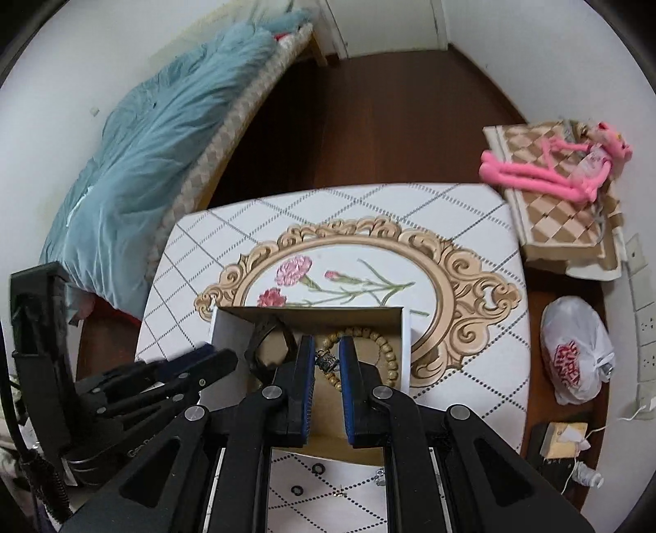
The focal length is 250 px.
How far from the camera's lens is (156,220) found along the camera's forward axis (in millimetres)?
417

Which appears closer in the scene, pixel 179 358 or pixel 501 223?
pixel 179 358

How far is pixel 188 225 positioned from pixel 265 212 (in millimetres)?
181

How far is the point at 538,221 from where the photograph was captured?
16.94 inches

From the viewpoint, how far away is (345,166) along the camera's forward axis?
3.163 feet

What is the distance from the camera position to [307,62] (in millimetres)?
1579

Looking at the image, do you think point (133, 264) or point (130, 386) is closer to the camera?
point (130, 386)

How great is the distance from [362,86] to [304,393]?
5.557ft

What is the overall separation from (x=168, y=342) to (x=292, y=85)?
6.495ft

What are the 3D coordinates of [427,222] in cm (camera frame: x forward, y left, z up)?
(27.3, -11.8, 6.5)

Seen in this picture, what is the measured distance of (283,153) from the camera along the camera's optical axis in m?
1.130

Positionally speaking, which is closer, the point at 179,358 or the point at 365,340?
the point at 179,358

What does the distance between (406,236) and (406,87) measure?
1.402 metres

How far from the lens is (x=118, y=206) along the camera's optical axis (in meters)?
0.342

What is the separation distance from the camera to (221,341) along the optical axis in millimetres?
232

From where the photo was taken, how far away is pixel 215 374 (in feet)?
0.501

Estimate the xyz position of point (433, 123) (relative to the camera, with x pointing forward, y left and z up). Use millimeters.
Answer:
(928, -495, 714)

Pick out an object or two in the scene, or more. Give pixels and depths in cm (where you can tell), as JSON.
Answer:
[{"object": "wooden bead bracelet", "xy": [385, 349]}, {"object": "table", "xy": [471, 229], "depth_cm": 25.3}, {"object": "open cardboard box", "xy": [230, 328], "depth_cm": 24.5}, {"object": "white plastic bag", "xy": [574, 352]}, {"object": "pink plush toy", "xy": [553, 163]}, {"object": "black watch", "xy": [267, 340], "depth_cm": 27.8}]
